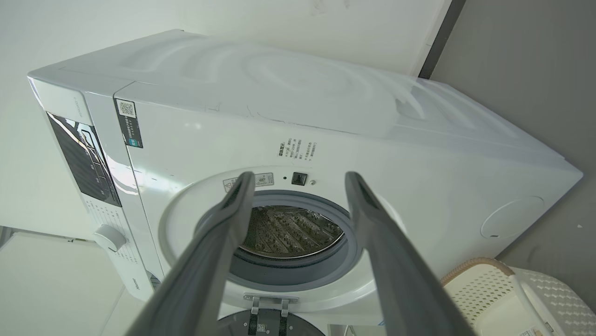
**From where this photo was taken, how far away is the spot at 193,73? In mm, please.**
365

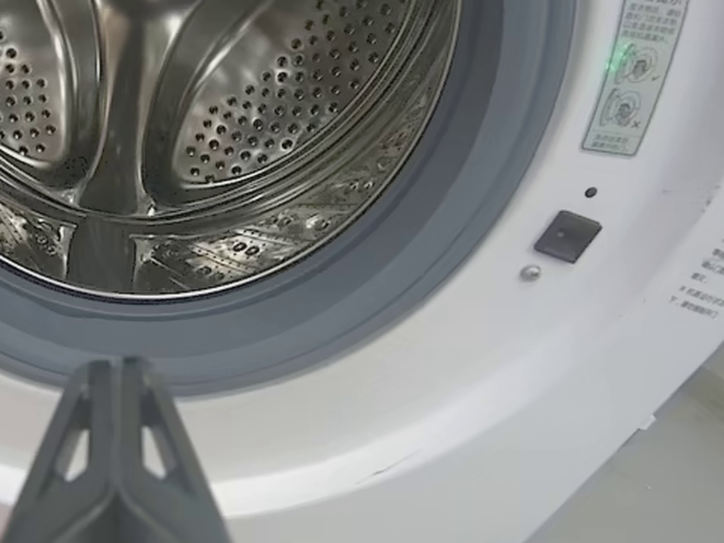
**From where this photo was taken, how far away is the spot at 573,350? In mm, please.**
409

